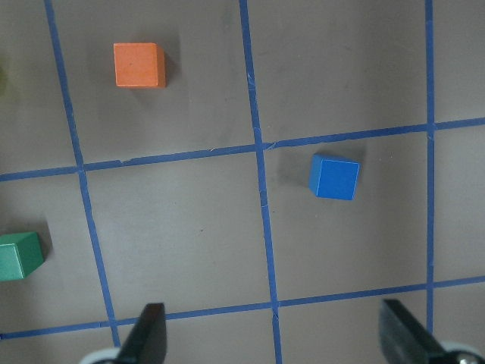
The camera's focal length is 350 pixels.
Operator: What distance along the pointing axis separates the jaws from the blue block @ (x=334, y=174) (cm)? Roughly is fine. Reply in plain English.
Robot: 29 cm forward.
Operator: Tell me the sideways distance I'd have to cover to line up with the blue block @ (x=334, y=174). I need it in cm. Roughly is fine. Reply in plain English.
Robot: Roughly 10 cm right for the blue block @ (x=334, y=174).
Operator: Are the gripper fingertips closer than 21 cm to the green block @ (x=20, y=253)?
Robot: Nope
